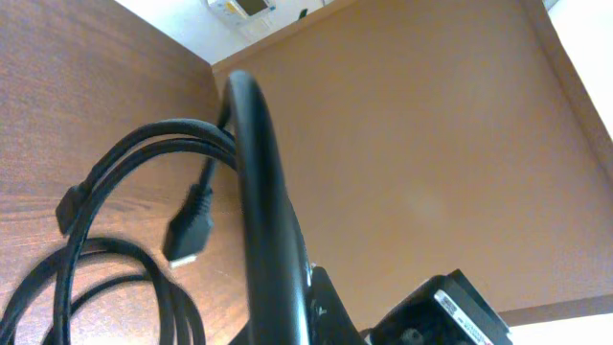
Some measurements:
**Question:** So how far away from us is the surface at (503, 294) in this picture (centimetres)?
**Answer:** 67.4 cm

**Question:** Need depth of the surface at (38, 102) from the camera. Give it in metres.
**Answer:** 0.395 m

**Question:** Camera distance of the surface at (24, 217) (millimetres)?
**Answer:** 337 mm

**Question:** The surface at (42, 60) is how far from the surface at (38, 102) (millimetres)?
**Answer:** 68 mm

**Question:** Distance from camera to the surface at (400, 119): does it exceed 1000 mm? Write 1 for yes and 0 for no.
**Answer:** 0

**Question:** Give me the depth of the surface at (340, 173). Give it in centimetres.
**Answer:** 80.5 cm

